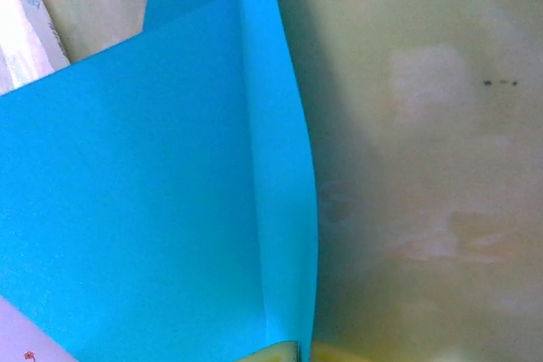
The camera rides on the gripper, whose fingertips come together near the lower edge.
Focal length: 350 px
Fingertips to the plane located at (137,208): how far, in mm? ~56 mm
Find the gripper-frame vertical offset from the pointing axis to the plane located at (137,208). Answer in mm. up: 38 mm
